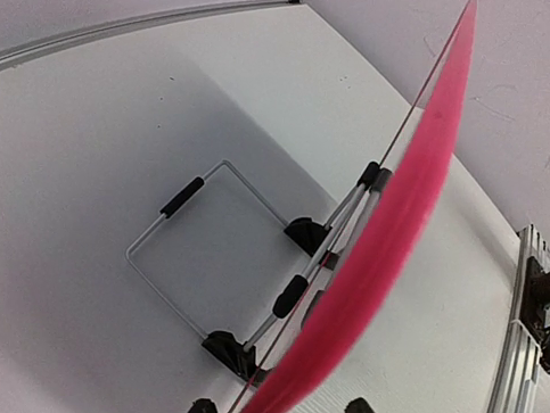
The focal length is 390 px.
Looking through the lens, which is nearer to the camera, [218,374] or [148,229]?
[218,374]

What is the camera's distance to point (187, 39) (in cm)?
50.4

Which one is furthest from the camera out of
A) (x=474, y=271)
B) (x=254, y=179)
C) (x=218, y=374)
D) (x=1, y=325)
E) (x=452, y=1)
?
(x=452, y=1)

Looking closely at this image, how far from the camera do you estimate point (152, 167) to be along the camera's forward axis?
370mm

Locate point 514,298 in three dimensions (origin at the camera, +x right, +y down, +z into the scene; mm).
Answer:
(432, 165, 596)

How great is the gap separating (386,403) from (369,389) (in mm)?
27

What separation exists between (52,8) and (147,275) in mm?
340

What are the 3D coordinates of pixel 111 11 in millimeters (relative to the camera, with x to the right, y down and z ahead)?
(-225, -266, 453)

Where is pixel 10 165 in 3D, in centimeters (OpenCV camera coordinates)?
(-23.8, -3.8, 29.3)

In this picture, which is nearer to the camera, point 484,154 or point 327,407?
point 327,407

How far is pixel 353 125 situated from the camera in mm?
593

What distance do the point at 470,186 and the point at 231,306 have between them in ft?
1.948

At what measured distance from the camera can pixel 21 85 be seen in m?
0.335

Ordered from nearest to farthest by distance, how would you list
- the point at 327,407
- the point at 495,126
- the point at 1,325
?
the point at 1,325
the point at 327,407
the point at 495,126

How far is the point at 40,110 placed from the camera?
0.334m

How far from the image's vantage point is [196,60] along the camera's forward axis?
49.0cm

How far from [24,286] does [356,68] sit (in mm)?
665

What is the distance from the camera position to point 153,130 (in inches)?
15.54

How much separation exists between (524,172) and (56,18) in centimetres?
86.8

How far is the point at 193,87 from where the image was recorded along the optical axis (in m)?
0.458

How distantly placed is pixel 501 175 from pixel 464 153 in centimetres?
9.7

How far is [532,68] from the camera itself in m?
0.606

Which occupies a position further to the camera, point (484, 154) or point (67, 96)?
point (484, 154)
